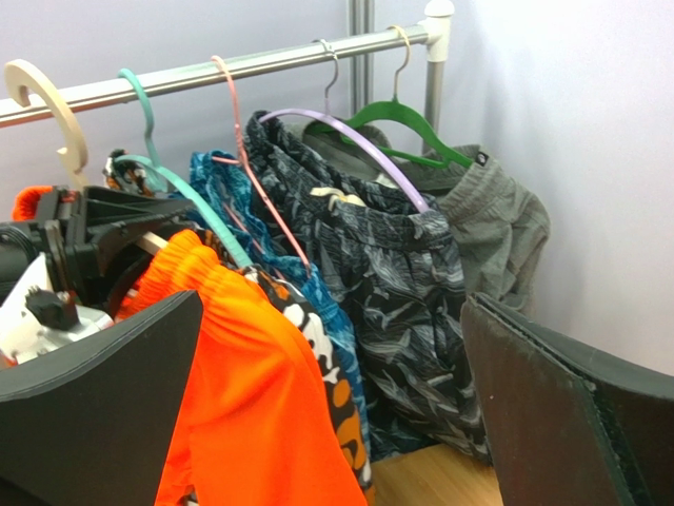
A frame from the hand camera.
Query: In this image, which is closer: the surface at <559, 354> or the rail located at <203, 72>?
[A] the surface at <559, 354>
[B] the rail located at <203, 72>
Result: A
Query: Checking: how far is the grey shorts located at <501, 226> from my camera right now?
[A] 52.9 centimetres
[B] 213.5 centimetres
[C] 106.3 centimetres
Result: A
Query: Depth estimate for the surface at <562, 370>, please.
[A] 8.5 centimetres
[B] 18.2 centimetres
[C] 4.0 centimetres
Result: A
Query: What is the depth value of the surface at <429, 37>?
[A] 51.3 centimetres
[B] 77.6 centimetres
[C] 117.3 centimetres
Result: A
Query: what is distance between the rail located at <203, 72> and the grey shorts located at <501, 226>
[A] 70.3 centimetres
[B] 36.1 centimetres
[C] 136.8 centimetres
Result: B
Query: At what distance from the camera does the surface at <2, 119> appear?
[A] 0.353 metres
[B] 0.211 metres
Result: A
